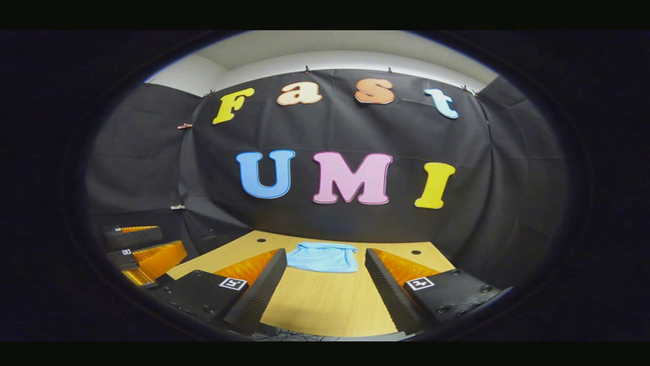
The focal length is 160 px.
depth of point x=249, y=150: 70 cm
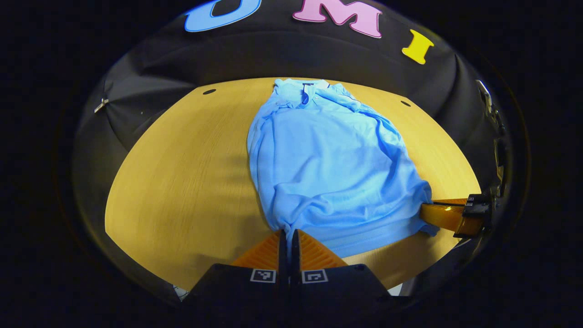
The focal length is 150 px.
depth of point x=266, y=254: 9 cm
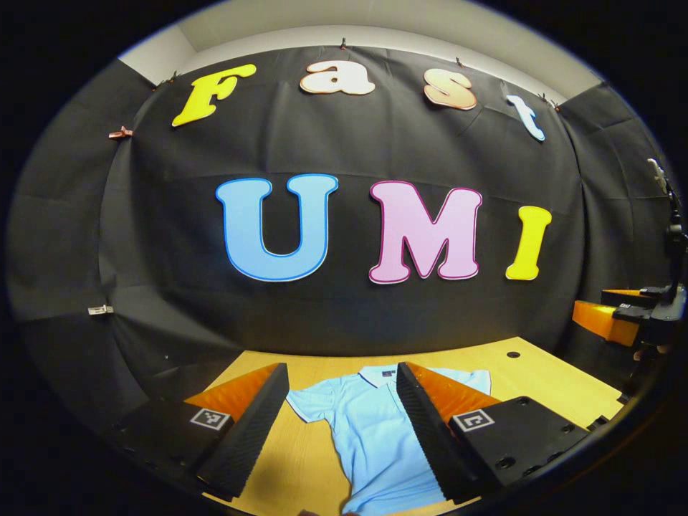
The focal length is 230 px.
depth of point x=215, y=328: 64 cm
